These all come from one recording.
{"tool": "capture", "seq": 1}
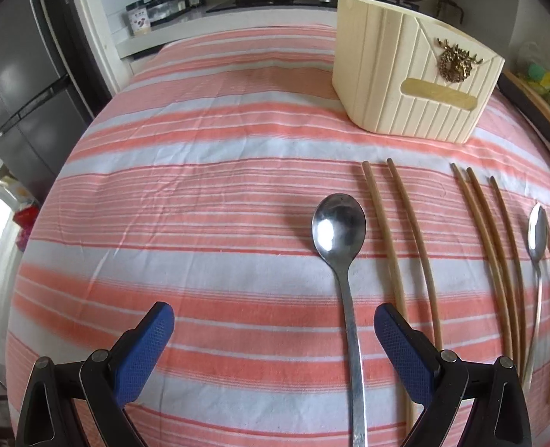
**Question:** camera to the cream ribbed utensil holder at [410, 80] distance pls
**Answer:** ~0.153 m

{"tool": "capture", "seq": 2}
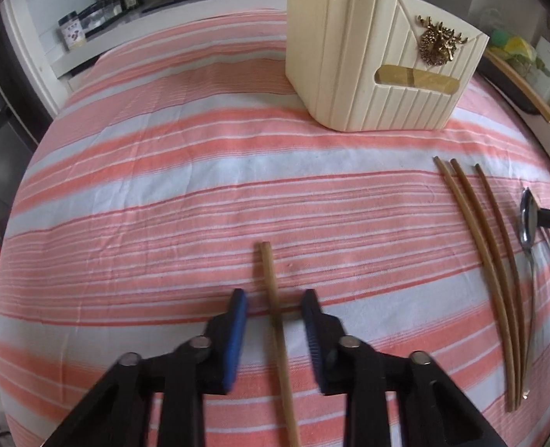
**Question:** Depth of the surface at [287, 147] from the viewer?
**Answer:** ~0.171 m

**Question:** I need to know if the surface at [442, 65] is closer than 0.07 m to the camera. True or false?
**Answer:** False

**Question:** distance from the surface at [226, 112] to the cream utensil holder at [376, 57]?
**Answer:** ~0.129 m

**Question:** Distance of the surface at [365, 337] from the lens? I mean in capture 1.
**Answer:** ~0.119 m

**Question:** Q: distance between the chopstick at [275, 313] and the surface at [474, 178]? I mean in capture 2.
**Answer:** ~0.217 m

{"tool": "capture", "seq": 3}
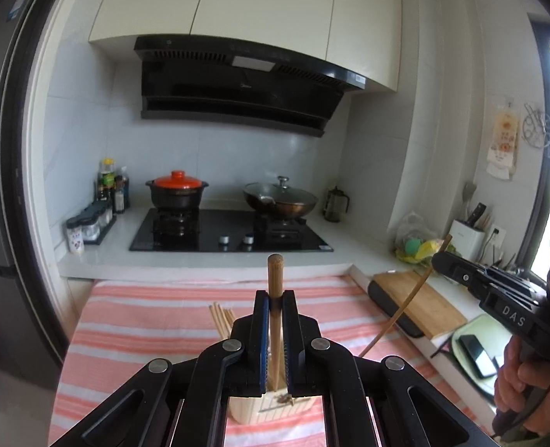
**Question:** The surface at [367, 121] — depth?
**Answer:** ~1.092 m

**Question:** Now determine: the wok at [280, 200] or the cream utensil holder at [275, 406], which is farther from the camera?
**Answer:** The wok

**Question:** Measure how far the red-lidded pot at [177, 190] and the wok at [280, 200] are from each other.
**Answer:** ~0.377 m

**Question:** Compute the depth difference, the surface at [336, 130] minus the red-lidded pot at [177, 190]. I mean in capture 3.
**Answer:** ~0.469 m

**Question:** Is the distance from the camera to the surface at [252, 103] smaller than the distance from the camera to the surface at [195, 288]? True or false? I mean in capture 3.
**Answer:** False

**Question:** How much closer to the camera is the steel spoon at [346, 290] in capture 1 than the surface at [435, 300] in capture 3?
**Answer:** 0.497 m

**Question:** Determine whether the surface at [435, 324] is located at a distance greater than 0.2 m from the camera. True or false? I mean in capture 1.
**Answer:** False

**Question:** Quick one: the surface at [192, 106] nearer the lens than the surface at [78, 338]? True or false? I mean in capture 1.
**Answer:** False

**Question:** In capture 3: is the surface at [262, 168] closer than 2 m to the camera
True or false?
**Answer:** True

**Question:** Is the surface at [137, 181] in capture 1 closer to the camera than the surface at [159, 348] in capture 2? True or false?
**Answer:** False

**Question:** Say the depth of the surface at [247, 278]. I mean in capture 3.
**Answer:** ~0.734 m

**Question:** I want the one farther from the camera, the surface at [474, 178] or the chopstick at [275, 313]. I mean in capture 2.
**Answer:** The surface at [474, 178]

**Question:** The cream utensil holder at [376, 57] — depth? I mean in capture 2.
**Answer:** ~0.121 m

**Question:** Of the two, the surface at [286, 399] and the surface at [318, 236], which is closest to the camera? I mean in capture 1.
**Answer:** The surface at [286, 399]

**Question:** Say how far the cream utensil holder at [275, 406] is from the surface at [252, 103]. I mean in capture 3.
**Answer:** ~1.059 m

